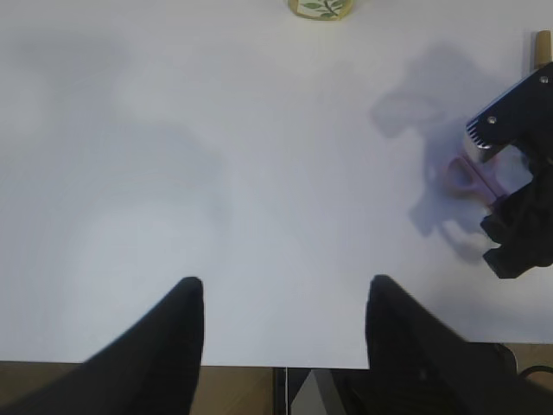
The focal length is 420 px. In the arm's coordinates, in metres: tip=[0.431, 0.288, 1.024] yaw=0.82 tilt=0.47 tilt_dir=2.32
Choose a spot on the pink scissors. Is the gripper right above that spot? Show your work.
Pink scissors: at (482, 185)
Spot straight below the gripper: (269, 258)
Offset right in the picture ≈ 0.190 m
Offset up in the picture ≈ 0.068 m
Picture right, in the arm's axes = (cos(yaw), sin(yaw)) = (cos(0.82), sin(0.82)) = (0.682, 0.731)
Picture up, in the arm's axes = (-sin(yaw), cos(yaw)) = (-0.731, 0.682)
Move = offset right × picture right + offset up × picture up = 0.190 × (0.682, 0.731) + 0.068 × (-0.731, 0.682) = (0.080, 0.185) m
Goal = tip + move = (0.431, 0.288) + (0.080, 0.185) = (0.511, 0.473) m
Length of the move = √(0.080² + 0.185²) = 0.202 m
Lined up (within 0.02 m)? 0.202 ≥ 0.02, so no
